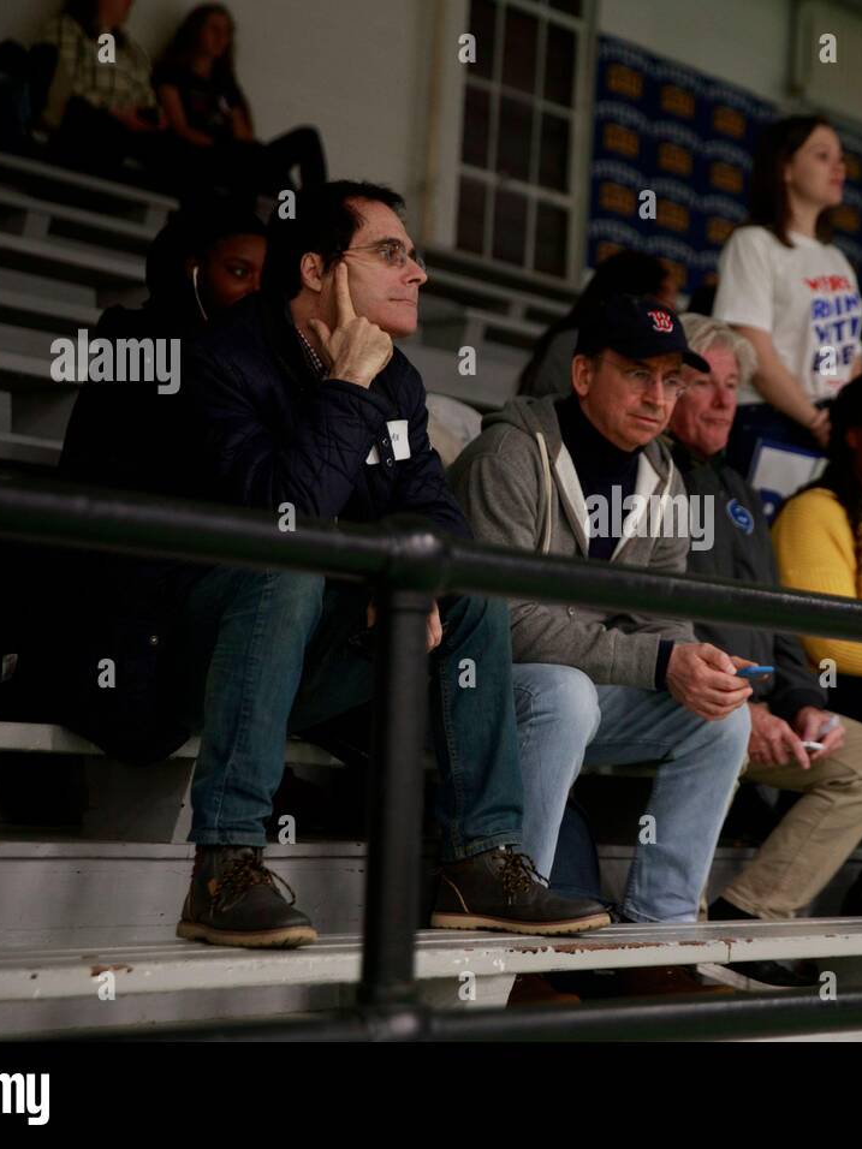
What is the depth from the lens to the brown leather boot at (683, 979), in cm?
279.9
